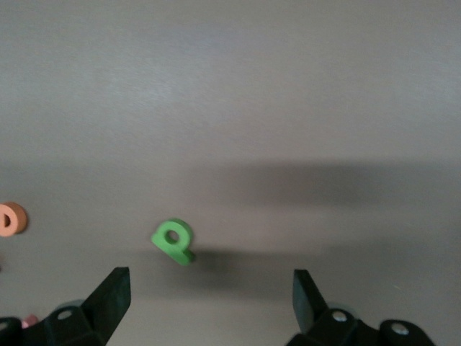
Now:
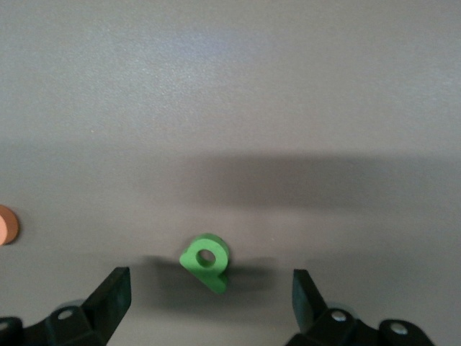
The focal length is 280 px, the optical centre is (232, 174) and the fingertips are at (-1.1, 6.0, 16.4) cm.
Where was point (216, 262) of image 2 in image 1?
[180, 240]
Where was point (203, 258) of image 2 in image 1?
[170, 237]
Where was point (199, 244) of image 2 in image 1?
[166, 225]
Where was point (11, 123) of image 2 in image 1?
[18, 138]
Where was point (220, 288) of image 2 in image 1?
[184, 261]
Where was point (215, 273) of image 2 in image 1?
[180, 249]
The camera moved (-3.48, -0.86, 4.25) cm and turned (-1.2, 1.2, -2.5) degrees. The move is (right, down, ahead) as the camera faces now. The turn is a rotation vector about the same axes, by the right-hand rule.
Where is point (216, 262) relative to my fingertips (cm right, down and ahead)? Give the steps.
Same point in image 1: (180, 240)
Lens distortion: small
With the camera's turn undone = (180, 240) rotated by (1.2, -1.2, 2.5) degrees = (171, 232)
Shift in x = 171 - 216 = -45 px
Pixels from centre = 171 - 232 = -61 px
Depth = (focal length * move right - pixels from centre * move ahead) / shift = (280 * (-3.48) - (-61) * 4.25) / (-45) = (-974.4 - (-259.25)) / (-45) = -715.15 / (-45) = 15.9 cm
Right of the camera = (x - centre x) * depth / focal length = (216 - 232) * 15.9 / 280 = -0.9 cm
Down from the camera = (y - centre y) * depth / focal length = (262 - 174) * 15.9 / 280 = 5.0 cm
From the fingertips = (right, down, depth) - fingertips = (-0.9, 5.0, 15.9) - (-1.1, 6.0, 16.4) = (0.2, -1.0, -0.5) cm
Between the fingers? yes
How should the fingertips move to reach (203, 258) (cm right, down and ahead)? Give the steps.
Same point in image 1: (170, 237)
Lens distortion: small
With the camera's turn undone = (170, 237) rotated by (1.2, -1.2, 2.5) degrees = (162, 228)
Shift in x = 162 - 203 = -41 px
Pixels from centre = 162 - 232 = -70 px
Depth = (focal length * move right - pixels from centre * move ahead) / shift = (280 * (-3.48) - (-70) * 4.25) / (-41) = (-974.4 - (-297.5)) / (-41) = -676.9 / (-41) = 16.5 cm
Right of the camera = (x - centre x) * depth / focal length = (203 - 232) * 16.5 / 280 = -1.7 cm
Down from the camera = (y - centre y) * depth / focal length = (258 - 174) * 16.5 / 280 = 5.0 cm
From the fingertips = (right, down, depth) - fingertips = (-1.7, 5.0, 16.5) - (-1.1, 6.0, 16.4) = (-0.6, -1.0, 0.1) cm
Between the fingers? yes
